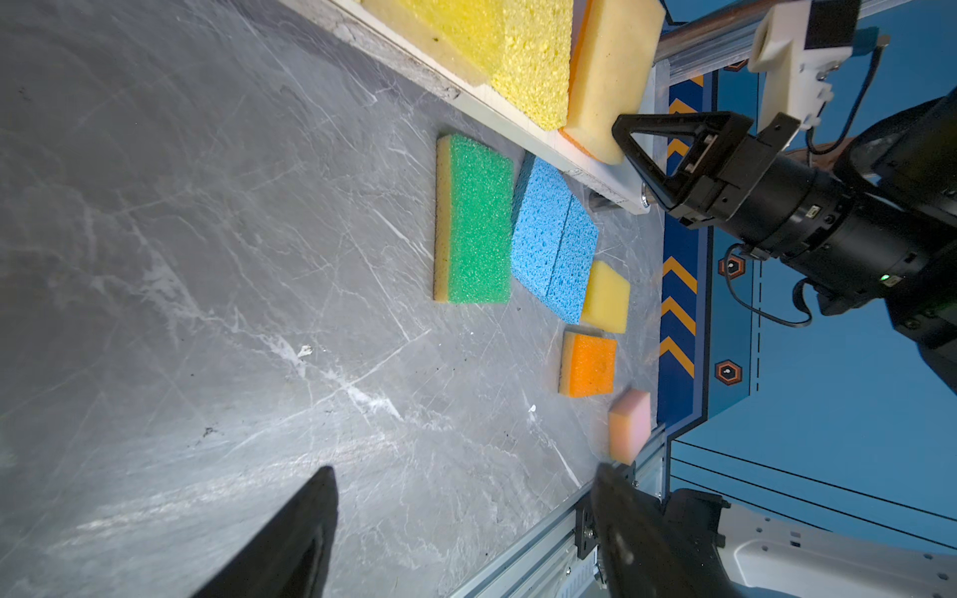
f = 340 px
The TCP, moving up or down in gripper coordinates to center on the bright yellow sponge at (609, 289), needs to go 4 inches down.
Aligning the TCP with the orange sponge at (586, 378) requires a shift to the right.
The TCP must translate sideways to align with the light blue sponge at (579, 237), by 5 inches to the right.
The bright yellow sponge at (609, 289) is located 15 inches from the end effector's fingertips.
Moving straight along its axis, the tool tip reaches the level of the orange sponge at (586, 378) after 10 inches.
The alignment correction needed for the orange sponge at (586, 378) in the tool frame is 6 inches to the right and 7 inches down.
